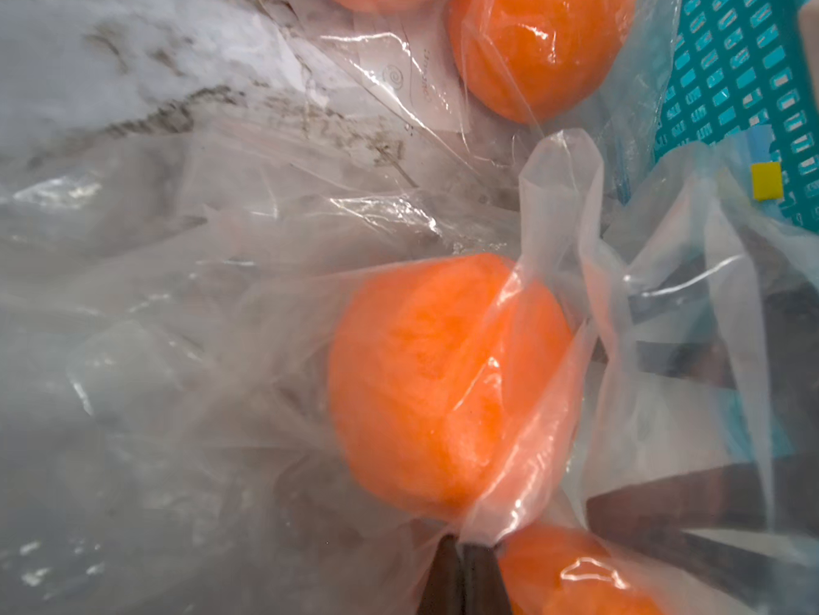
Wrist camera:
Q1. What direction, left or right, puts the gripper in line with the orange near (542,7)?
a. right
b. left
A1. a.

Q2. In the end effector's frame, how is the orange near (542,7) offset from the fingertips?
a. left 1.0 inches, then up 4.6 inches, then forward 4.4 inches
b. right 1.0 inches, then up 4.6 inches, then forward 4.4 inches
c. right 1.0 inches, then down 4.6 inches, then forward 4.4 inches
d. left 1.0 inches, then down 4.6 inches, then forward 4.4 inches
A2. b.

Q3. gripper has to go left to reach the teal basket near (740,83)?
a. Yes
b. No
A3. b.

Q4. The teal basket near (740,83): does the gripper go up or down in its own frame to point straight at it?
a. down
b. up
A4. b.

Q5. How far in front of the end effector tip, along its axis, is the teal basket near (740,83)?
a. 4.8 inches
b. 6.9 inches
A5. b.

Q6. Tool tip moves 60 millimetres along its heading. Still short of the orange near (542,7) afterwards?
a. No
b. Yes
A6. b.

